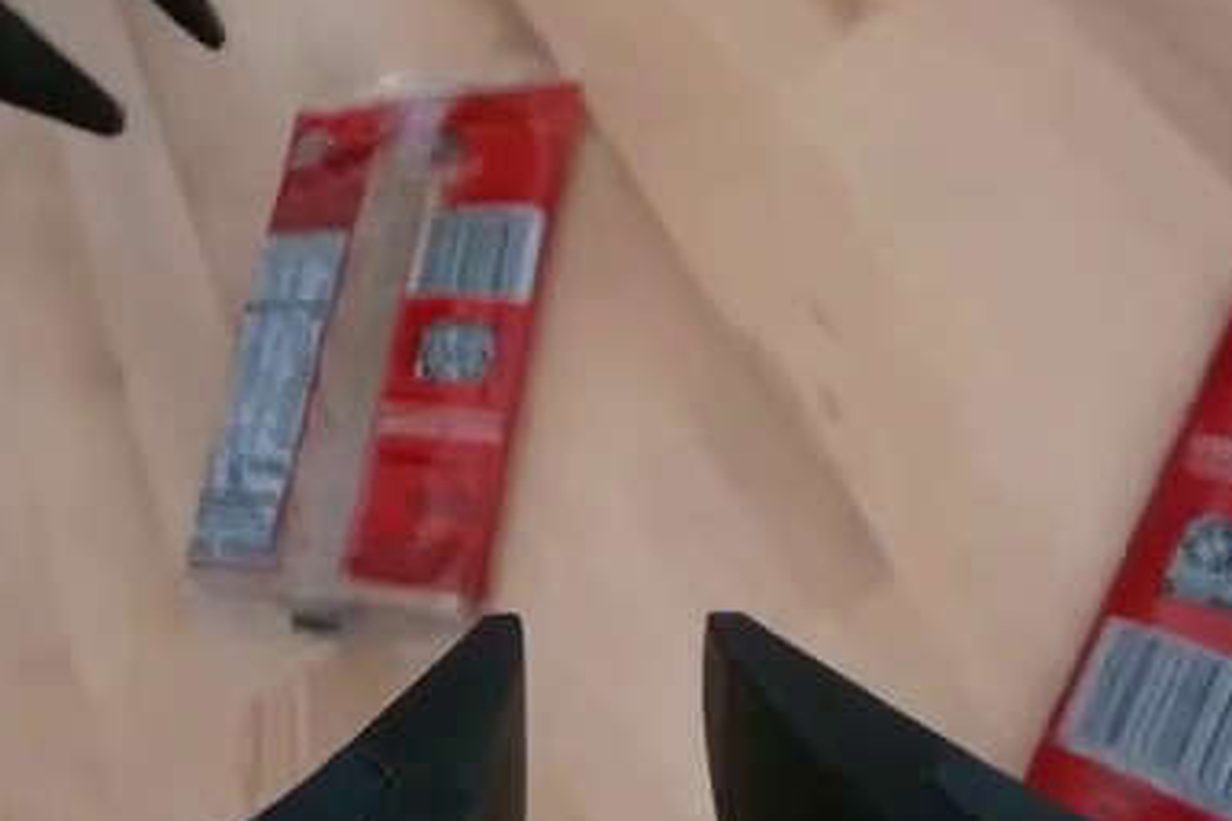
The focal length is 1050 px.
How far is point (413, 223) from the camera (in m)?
0.32
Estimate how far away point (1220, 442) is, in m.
0.21
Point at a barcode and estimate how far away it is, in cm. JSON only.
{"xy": [1182, 719], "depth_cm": 20.0}
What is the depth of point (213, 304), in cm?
36.3
